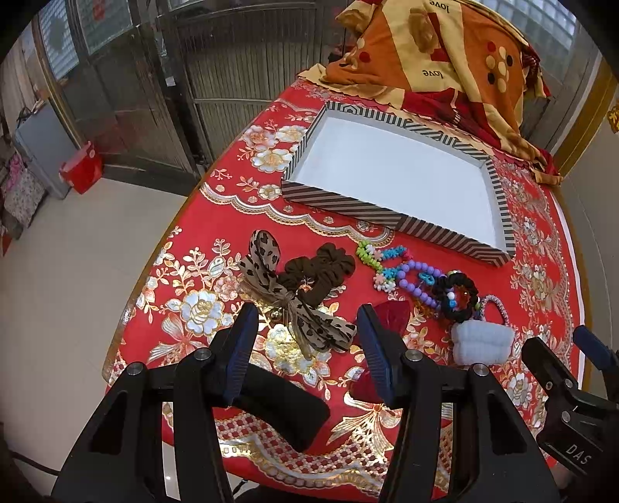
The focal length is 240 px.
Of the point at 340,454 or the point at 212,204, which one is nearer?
the point at 340,454

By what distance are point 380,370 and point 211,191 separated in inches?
11.62

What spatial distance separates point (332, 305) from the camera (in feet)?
0.79

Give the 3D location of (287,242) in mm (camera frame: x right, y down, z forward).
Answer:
(-22, -13, 274)

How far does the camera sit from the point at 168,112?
86.6cm

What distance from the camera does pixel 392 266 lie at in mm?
260

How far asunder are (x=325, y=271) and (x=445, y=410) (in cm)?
20.7

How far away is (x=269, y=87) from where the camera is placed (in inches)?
30.43

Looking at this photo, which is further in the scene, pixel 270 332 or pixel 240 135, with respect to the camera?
pixel 240 135

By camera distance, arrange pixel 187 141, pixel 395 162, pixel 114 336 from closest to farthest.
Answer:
pixel 114 336
pixel 395 162
pixel 187 141

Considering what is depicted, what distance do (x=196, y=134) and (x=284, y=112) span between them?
96.5 cm

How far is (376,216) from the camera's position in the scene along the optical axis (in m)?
0.27

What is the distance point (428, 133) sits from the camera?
35.2cm

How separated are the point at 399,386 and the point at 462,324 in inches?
7.52

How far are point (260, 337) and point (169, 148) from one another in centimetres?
135.7

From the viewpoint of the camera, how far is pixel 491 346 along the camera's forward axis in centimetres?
17.8

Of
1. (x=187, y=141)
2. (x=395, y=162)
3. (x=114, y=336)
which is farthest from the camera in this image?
(x=187, y=141)

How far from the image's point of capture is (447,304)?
0.712 feet

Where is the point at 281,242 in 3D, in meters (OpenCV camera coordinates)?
(-0.029, -0.012, 0.274)

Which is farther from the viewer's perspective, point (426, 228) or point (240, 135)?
point (240, 135)

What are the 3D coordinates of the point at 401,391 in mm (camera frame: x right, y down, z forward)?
(32, 46, 65)

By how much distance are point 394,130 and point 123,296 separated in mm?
1466

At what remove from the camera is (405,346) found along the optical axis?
8.4 centimetres
